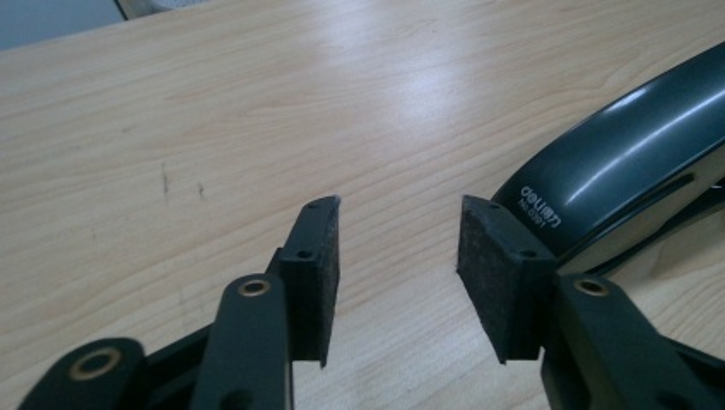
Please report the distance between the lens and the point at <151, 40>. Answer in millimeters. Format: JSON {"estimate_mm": 365}
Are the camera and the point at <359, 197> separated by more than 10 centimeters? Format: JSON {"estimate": true}
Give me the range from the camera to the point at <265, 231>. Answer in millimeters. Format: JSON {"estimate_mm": 206}
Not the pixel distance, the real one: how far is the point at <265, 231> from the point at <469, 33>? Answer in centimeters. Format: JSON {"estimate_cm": 25.9}
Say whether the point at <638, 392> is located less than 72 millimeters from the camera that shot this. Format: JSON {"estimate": true}
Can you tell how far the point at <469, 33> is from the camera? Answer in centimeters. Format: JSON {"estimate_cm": 33.2}
